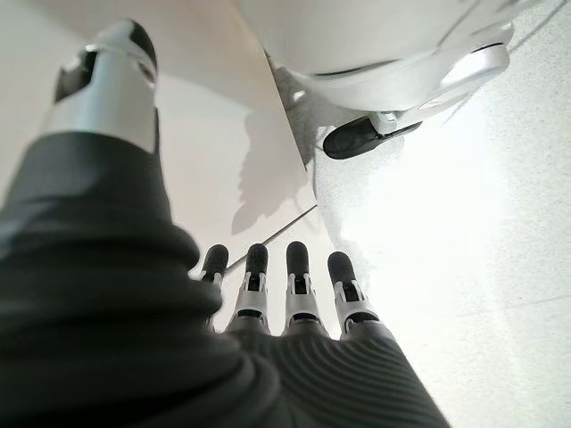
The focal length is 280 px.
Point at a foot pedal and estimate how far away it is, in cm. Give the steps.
Location: (356, 138)
Edge pixels: (364, 116), (376, 146)
Size in the image = sqrt((376 - 364)^2 + (146 - 116)^2) = 32 px
True size: about 6.2 cm
Depth = focal length * true size / size in the image = 280 * 6.2 / 32 = 54.2 cm
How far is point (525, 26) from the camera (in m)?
0.46
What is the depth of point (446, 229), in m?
0.54
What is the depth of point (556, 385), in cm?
51.4
